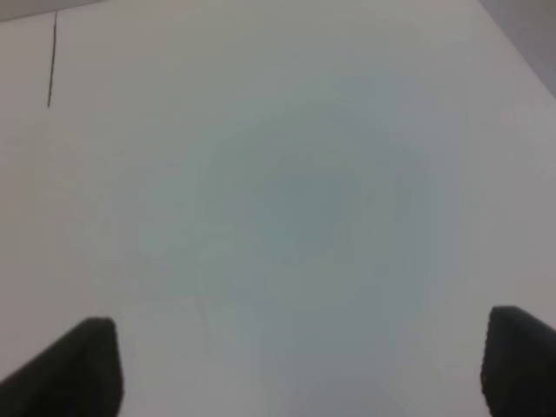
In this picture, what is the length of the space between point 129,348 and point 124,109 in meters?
0.277

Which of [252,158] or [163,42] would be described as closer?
[252,158]

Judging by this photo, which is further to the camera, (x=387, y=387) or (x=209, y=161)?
(x=209, y=161)

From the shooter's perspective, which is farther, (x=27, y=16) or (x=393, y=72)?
(x=27, y=16)

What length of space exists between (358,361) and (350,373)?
0.034 ft

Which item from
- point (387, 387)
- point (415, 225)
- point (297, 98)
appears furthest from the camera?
point (297, 98)

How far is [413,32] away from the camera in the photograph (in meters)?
0.613

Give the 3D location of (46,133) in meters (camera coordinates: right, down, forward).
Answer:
(-0.240, -0.078, 0.549)

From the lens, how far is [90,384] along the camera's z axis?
0.333ft

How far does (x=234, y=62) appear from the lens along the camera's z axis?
604 millimetres

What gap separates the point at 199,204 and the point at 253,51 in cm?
23.1

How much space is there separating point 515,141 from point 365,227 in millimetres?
172

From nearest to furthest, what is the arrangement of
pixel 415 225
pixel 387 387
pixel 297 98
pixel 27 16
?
1. pixel 387 387
2. pixel 415 225
3. pixel 297 98
4. pixel 27 16

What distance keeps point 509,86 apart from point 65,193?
44.7cm

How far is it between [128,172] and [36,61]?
9.20 inches

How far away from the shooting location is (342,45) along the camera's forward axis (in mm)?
608

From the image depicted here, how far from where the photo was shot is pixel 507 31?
1.930 feet

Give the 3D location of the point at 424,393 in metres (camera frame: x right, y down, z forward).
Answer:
(0.095, 0.122, 0.352)

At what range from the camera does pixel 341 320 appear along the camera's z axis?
0.390m

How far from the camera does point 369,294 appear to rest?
0.402m

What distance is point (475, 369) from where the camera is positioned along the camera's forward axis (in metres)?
0.358

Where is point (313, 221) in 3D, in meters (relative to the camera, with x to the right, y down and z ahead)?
(0.028, 0.011, 0.451)

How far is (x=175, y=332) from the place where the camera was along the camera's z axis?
1.300 ft
